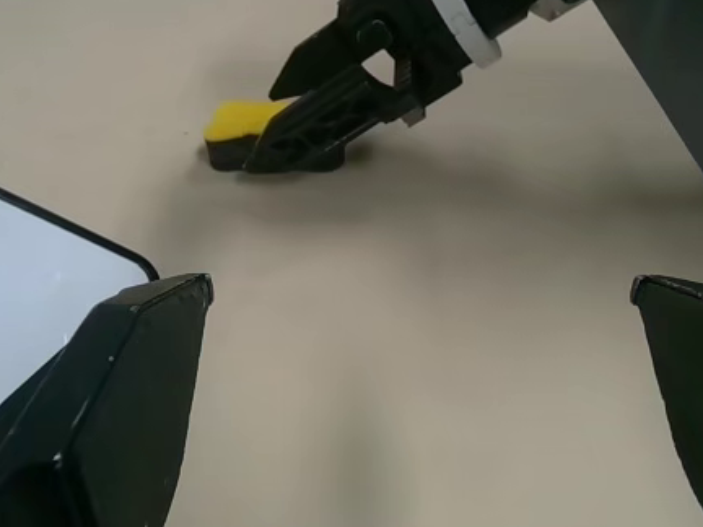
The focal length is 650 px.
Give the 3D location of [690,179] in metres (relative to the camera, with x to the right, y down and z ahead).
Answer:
(0.174, -0.043, 0.318)

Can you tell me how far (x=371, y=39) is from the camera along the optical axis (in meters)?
0.278

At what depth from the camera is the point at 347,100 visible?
28.9 centimetres

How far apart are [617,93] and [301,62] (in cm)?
19.6

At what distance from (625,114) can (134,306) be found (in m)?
0.349

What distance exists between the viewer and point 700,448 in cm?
8.3

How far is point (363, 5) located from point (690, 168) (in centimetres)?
19.1

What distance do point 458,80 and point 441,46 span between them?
0.73 inches

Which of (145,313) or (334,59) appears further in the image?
(334,59)

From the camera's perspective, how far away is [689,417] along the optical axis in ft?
0.281

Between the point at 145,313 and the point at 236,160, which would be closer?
the point at 145,313

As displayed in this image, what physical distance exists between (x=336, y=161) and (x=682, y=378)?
261 millimetres

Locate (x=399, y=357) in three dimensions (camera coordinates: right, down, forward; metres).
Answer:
(0.019, 0.037, 0.253)

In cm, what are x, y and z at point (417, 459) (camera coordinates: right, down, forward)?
(2.3, 6.8, 22.2)

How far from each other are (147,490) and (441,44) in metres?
0.243

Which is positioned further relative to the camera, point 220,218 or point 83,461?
point 220,218

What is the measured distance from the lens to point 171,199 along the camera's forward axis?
1.087 feet

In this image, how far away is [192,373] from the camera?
0.316 ft

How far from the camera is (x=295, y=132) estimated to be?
0.992 ft

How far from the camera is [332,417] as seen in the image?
236 mm

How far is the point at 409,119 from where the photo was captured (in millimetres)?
302
